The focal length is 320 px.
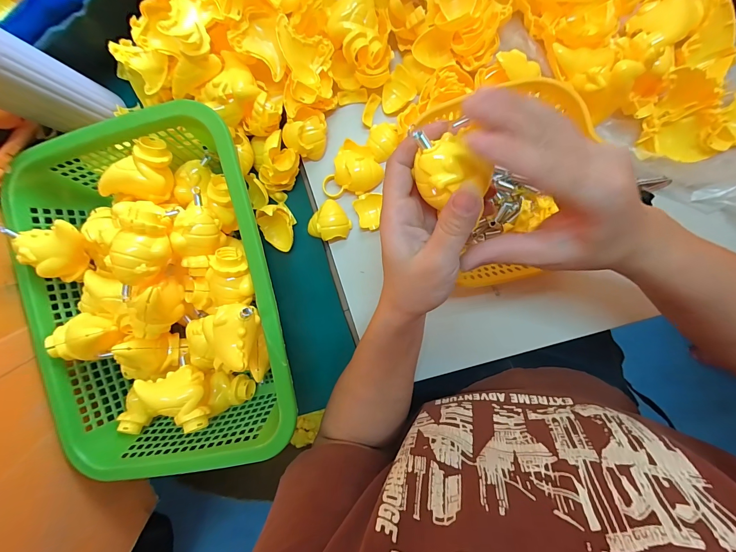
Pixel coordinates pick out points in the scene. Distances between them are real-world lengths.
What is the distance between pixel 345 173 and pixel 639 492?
0.34m

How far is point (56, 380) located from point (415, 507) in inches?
15.03

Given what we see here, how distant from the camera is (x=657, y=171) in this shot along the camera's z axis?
0.32 metres

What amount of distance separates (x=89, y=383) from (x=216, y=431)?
156mm

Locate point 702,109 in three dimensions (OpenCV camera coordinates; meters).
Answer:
(0.313, -0.156, 0.298)

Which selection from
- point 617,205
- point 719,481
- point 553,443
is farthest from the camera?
point 553,443

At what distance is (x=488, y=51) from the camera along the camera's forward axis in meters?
0.33

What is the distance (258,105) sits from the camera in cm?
33.2

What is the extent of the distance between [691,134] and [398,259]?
1.113 feet

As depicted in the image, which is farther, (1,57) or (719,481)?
(1,57)

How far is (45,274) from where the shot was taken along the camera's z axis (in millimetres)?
328

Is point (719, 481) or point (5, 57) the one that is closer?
point (719, 481)

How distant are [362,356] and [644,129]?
357 millimetres

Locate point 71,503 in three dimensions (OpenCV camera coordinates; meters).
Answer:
(-0.317, 0.243, 0.341)

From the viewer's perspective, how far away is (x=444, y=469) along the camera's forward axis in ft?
0.80

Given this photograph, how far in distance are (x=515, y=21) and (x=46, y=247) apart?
0.52 meters

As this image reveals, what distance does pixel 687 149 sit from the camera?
0.32 m

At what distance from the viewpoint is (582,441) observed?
0.24 meters

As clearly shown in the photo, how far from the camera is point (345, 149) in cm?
35.4

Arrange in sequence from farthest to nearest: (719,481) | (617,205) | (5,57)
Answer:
(5,57) → (719,481) → (617,205)

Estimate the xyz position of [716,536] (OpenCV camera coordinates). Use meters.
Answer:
(0.182, 0.136, 0.166)

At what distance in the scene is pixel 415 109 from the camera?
0.33 meters

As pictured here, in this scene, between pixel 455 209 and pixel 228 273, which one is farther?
pixel 228 273
